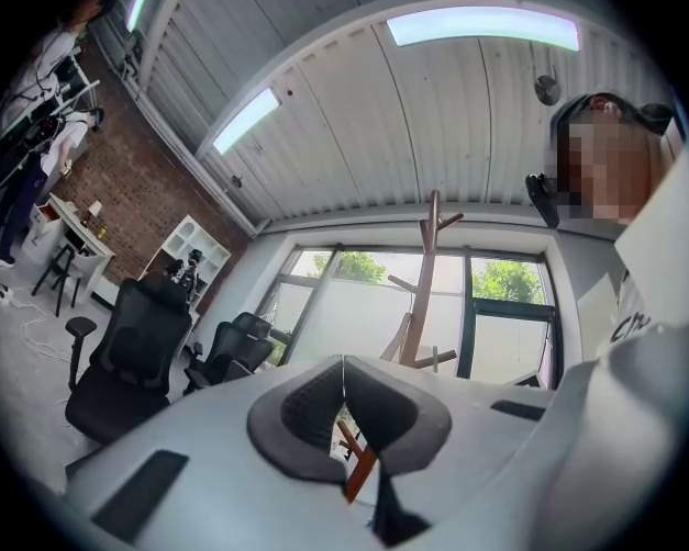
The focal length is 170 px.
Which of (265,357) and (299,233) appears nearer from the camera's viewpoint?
(265,357)

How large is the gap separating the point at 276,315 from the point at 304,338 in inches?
29.91

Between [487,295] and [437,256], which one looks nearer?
[487,295]

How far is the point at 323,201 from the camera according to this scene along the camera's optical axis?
7.521 ft

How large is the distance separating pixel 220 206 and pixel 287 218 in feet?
4.305

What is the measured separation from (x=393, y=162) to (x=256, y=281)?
7.839 ft

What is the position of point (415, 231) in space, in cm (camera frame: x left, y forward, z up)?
(-81.3, 177.7, 50.8)

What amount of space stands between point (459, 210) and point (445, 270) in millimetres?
675

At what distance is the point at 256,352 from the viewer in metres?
1.225

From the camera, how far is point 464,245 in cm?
165.1

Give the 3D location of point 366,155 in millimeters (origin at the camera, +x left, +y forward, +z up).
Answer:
(-232, 1516, 1265)

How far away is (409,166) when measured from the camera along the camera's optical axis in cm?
146.2

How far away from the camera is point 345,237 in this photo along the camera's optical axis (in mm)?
2340

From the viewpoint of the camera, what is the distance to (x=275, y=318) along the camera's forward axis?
2.373 meters

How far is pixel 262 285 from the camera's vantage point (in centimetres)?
241.5

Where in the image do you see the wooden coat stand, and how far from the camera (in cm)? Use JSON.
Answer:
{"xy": [422, 301], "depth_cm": 35.9}

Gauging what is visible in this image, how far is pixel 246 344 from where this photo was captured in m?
1.164
